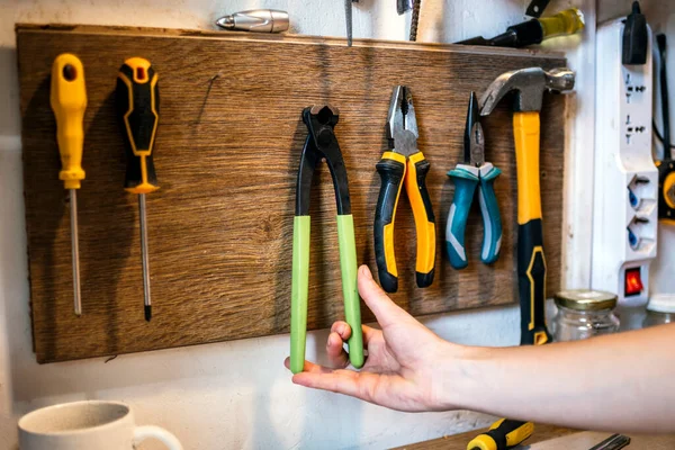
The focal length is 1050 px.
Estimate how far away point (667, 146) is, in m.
1.19
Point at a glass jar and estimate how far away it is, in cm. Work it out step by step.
Pixel: (584, 314)
Edges: (554, 321), (615, 305)
Size in pixels = √((615 − 554)² + (321 − 305)²) = 63 px
Real size ≈ 6.7 cm
Depth = focal length × real size ÷ size in pixels = 1050 × 6.7 ÷ 63 = 111.7 cm
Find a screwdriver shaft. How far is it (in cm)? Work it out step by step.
Pixel: (75, 250)
Edges: (72, 189), (78, 314)
Size in pixels = √((78 − 72)² + (314 − 189)²) = 125 px
Real size ≈ 10.5 cm
Depth = focal length × real size ÷ size in pixels = 1050 × 10.5 ÷ 125 = 88.2 cm
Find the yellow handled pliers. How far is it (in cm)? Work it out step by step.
Pixel: (390, 191)
Edges: (397, 288), (402, 86)
Size in pixels = √((402 − 397)² + (288 − 86)²) = 202 px
Real size ≈ 19.2 cm
Depth = focal length × real size ÷ size in pixels = 1050 × 19.2 ÷ 202 = 99.8 cm
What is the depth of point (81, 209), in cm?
90.0
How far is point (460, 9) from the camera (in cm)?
106.3
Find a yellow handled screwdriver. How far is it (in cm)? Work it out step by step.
Pixel: (140, 143)
Edges: (135, 57), (149, 321)
Size in pixels = √((149 − 135)² + (321 − 57)²) = 264 px
Real size ≈ 21.9 cm
Depth = focal length × real size ÷ size in pixels = 1050 × 21.9 ÷ 264 = 87.1 cm
